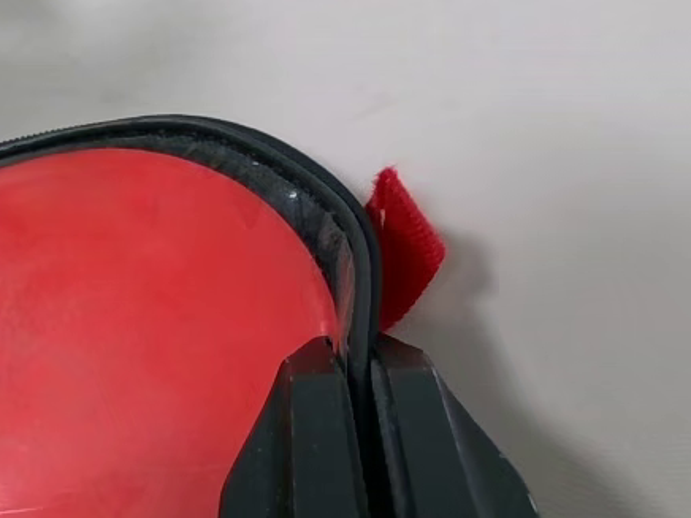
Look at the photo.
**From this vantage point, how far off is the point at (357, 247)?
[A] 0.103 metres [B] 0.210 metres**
A

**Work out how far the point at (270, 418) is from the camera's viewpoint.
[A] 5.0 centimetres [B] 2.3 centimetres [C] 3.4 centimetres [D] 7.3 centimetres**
D

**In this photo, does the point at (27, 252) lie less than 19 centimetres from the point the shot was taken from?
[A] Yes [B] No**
A

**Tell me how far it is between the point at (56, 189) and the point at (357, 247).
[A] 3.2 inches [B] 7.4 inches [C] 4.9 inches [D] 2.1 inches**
A

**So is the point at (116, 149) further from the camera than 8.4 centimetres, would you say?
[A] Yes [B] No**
A

